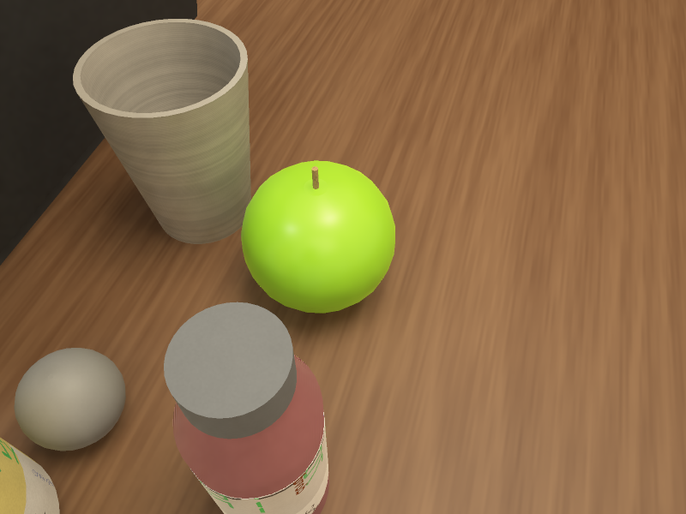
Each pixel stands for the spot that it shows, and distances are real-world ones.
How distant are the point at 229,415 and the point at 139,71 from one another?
19.8 cm

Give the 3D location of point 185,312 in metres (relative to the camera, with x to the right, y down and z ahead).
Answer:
(-0.075, 0.026, 0.259)

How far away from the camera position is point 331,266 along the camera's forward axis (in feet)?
0.706

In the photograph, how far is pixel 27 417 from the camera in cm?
19.5

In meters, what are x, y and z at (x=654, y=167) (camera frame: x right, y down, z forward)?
(0.182, -0.052, 0.319)

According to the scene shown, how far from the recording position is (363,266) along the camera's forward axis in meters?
0.220

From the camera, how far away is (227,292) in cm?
26.6

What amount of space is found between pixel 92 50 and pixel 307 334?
156 mm

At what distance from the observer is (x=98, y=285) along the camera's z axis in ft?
0.882

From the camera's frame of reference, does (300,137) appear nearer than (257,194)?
No

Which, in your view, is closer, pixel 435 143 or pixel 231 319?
pixel 231 319

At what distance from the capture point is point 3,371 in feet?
0.791

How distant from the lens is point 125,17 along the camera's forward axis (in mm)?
311

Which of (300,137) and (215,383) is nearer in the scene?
(215,383)

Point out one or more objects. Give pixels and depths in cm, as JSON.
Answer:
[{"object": "bottle", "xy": [248, 412], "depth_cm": 11.9}, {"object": "ball", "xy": [69, 399], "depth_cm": 19.5}]

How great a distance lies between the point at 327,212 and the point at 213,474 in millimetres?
108

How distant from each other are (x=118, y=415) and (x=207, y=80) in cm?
16.0

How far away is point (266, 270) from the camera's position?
223 mm
